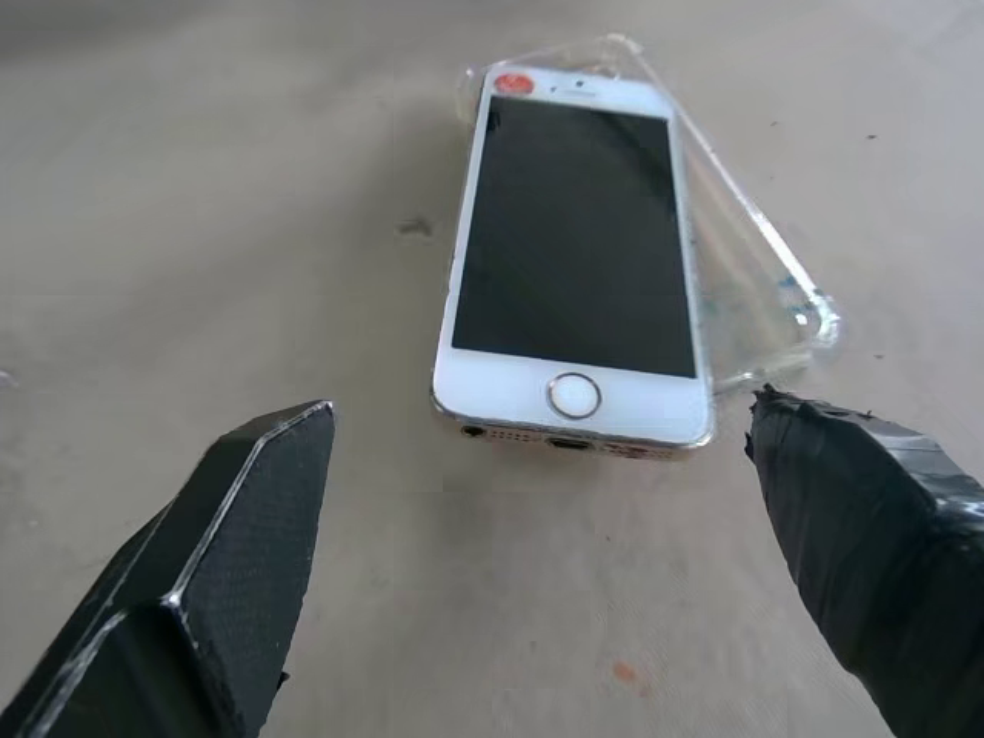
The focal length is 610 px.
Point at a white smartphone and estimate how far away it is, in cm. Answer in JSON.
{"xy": [572, 349], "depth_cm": 12.2}
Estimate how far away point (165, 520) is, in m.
0.064
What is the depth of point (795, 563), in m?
0.085
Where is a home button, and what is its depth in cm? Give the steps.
Position in the image: (572, 392)
Edge pixels: (548, 395), (600, 395)
Span in pixels = 600 - 548 = 52 px
True span: about 1.0 cm
Distance = focal length * true span / span in pixels = 610 * 1.0 / 52 = 11.7 cm
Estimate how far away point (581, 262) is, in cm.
13.5
